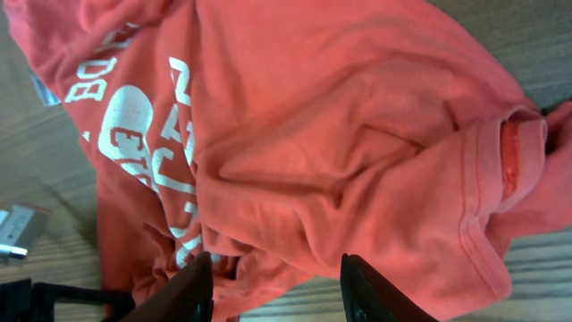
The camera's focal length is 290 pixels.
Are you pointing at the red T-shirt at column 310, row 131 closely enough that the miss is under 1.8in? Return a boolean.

true

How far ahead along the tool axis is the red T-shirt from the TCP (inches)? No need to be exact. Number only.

5

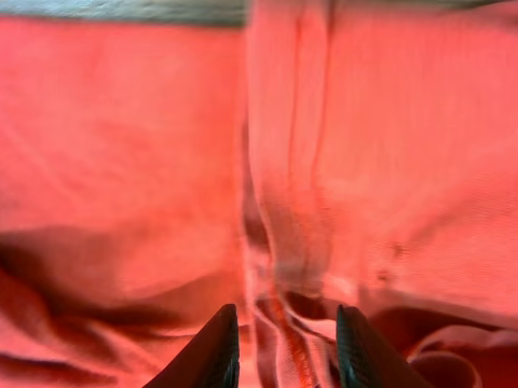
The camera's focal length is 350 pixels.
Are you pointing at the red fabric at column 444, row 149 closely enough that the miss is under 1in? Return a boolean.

false

